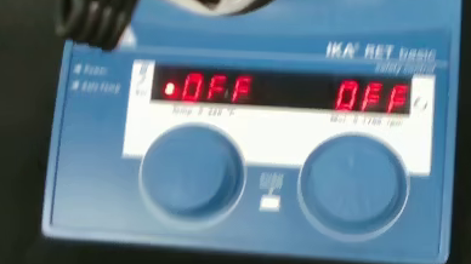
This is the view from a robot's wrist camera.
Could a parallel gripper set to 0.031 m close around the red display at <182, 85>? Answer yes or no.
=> yes
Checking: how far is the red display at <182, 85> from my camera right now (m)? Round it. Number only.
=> 0.30
